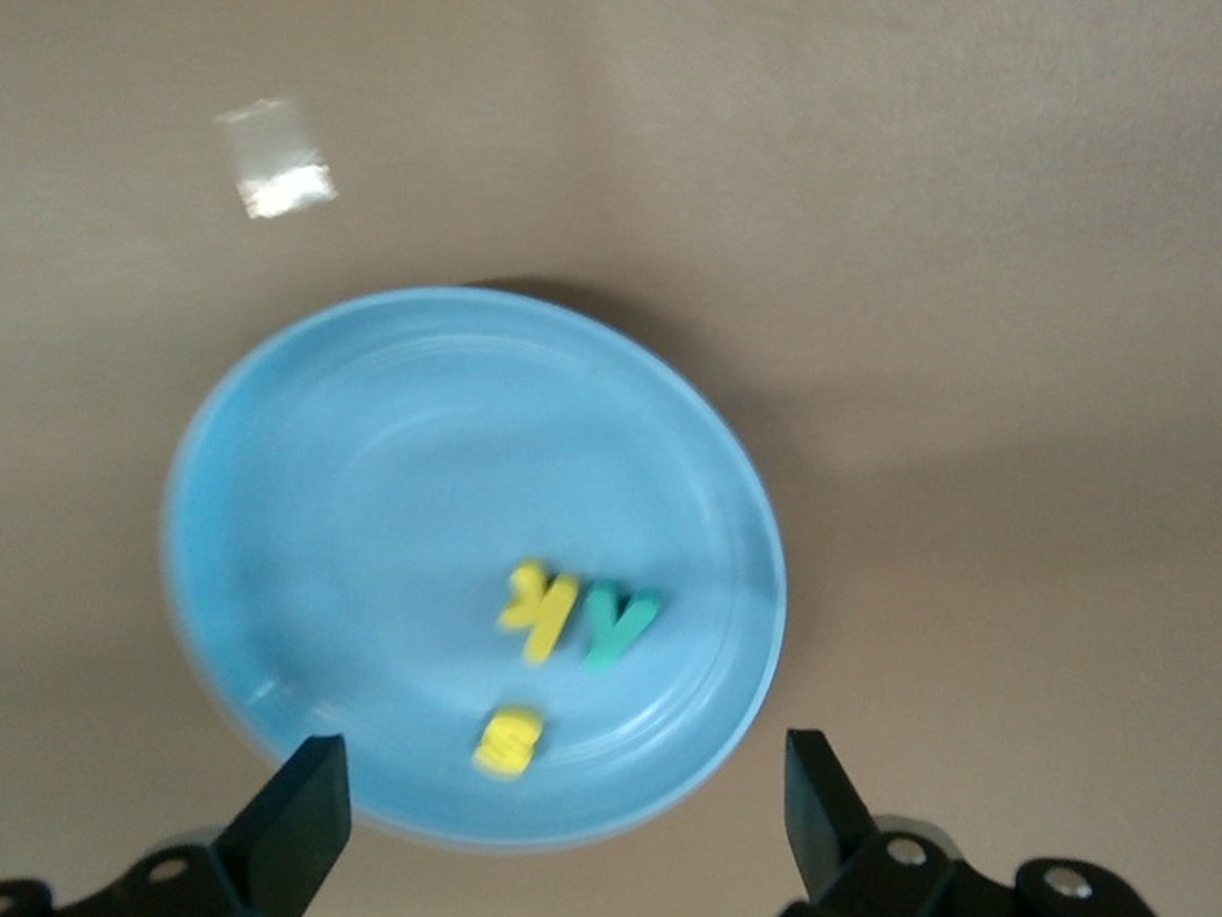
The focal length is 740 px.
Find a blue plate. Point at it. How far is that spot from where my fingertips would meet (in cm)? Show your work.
Where the fingertips would meet: pixel (570, 746), depth ≈ 16.4 cm
Blue plate: pixel (344, 499), depth ≈ 24.4 cm
Ahead = object depth - fingertip depth = 24.4 - 16.4 = 8.0 cm
Right of the fingertips ≈ -8.0 cm
Down from the fingertips ≈ -5.1 cm
Straight-line distance = √(ahead² + right² + down²) = √(8.0² + (-8.0)² + (-5.1)²) = 12.4 cm
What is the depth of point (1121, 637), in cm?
25.0
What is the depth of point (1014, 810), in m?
0.277
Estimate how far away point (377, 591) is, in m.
0.255
